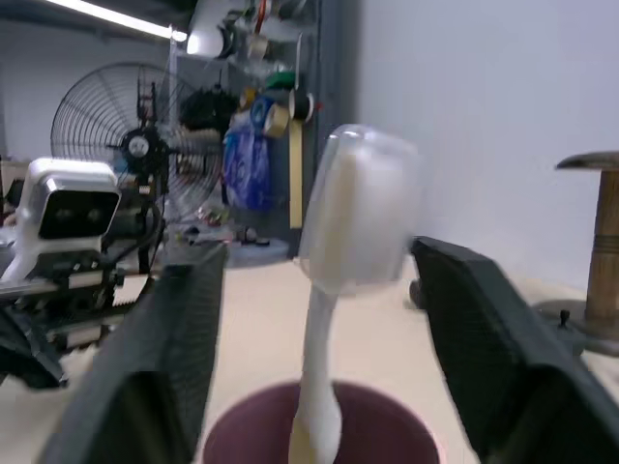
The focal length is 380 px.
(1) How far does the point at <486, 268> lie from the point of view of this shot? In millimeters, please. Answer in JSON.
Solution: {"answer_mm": 73}
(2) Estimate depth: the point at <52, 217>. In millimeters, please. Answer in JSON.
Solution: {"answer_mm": 226}
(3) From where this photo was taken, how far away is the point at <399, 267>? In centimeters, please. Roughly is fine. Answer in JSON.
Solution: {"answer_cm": 12}
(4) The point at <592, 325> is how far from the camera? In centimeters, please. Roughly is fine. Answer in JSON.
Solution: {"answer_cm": 46}
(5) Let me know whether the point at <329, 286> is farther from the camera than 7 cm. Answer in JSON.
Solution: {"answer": true}
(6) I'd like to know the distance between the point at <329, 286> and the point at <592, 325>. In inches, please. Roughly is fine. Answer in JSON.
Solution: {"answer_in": 19}
